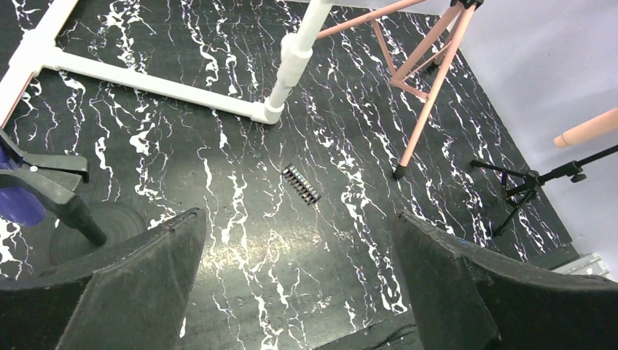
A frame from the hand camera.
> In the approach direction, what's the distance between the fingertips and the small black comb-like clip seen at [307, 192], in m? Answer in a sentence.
Measured along the approach axis, the fingertips are short of the small black comb-like clip seen at [307, 192] by 0.239 metres.
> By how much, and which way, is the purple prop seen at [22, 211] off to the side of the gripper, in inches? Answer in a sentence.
To line the gripper up with the purple prop seen at [22, 211], it needs to move 9.8 inches to the left.
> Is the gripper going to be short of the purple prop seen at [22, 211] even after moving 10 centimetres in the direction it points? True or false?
false
